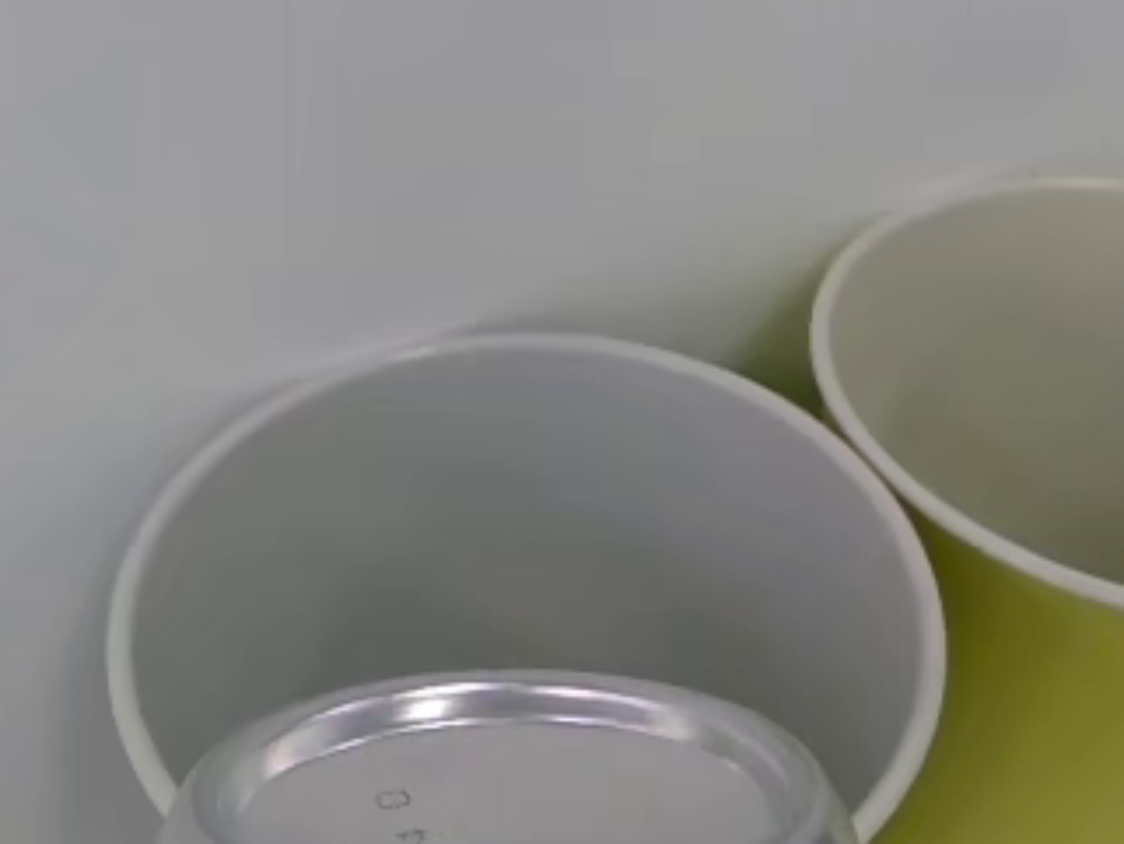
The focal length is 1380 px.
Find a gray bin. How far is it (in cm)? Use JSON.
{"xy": [537, 541], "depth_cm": 45.2}
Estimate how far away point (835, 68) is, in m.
0.410
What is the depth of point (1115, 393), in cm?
49.2
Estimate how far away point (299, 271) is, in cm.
37.7
